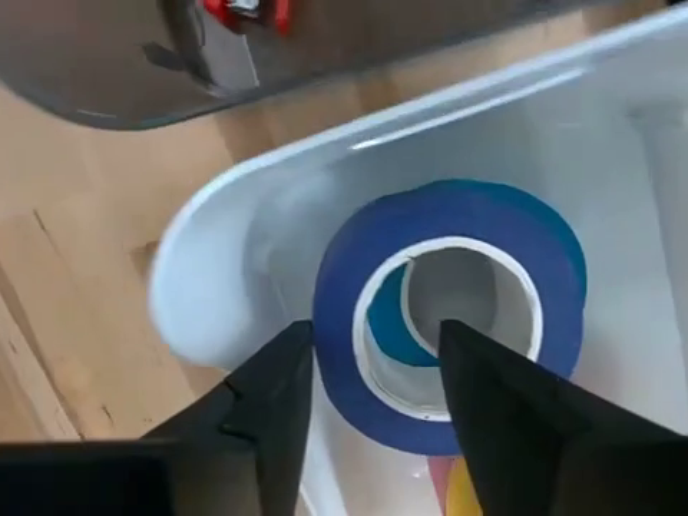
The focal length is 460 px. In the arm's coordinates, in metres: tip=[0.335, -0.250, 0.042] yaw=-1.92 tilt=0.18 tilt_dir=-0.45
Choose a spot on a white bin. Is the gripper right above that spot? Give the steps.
White bin: at (198, 273)
Going straight down, the gripper lands at: (379, 331)
Gap right in the picture ≈ -0.035 m
Gap up in the picture ≈ 0.020 m
Picture right, in the arm's axes = (cos(yaw), sin(yaw)) = (cos(-1.92), sin(-1.92)) = (-0.342, -0.940)
Picture up, in the arm's axes = (-sin(yaw), cos(yaw)) = (0.940, -0.342)
Move = gap right × picture right + gap up × picture up = -0.035 × (-0.342, -0.940) + 0.020 × (0.940, -0.342) = (0.031, 0.026) m
Target = tip + move = (0.335, -0.250) + (0.031, 0.026) = (0.366, -0.224) m
Distance to move = √(0.031² + 0.026²) = 0.040 m
Lined up (within 0.02 m)? 0.040 ≥ 0.02, so no
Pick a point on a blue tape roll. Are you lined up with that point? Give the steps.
Blue tape roll: at (344, 307)
Going straight down, the gripper lands at: (379, 331)
Gap right in the picture ≈ -0.010 m
Gap up in the picture ≈ 0.009 m
Picture right, in the arm's axes = (cos(yaw), sin(yaw)) = (cos(-1.92), sin(-1.92)) = (-0.342, -0.940)
Picture up, in the arm's axes = (-sin(yaw), cos(yaw)) = (0.940, -0.342)
Move = gap right × picture right + gap up × picture up = -0.010 × (-0.342, -0.940) + 0.009 × (0.940, -0.342) = (0.012, 0.006) m
Target = tip + move = (0.335, -0.250) + (0.012, 0.006) = (0.347, -0.244) m
Distance to move = √(0.012² + 0.006²) = 0.013 m
Lined up (within 0.02 m)? 0.013 < 0.02, so yes
